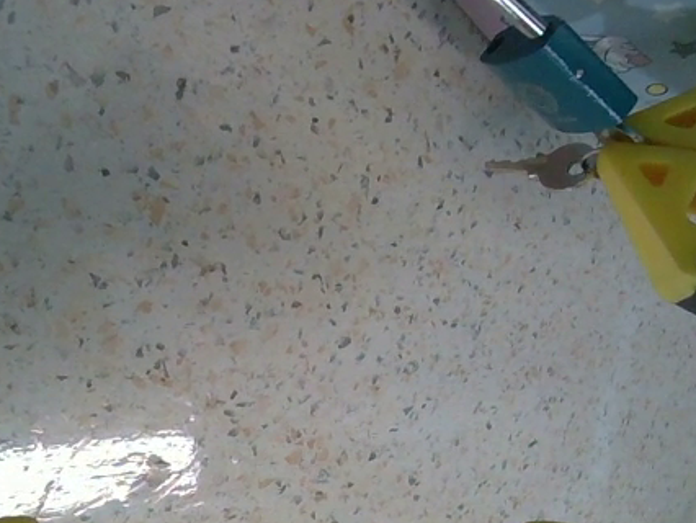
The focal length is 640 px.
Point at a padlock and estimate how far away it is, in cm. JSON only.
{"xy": [554, 72], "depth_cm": 12.6}
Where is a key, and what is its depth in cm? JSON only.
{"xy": [566, 167], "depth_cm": 15.3}
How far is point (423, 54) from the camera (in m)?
0.163
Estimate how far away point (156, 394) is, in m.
0.138
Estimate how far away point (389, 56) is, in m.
0.156
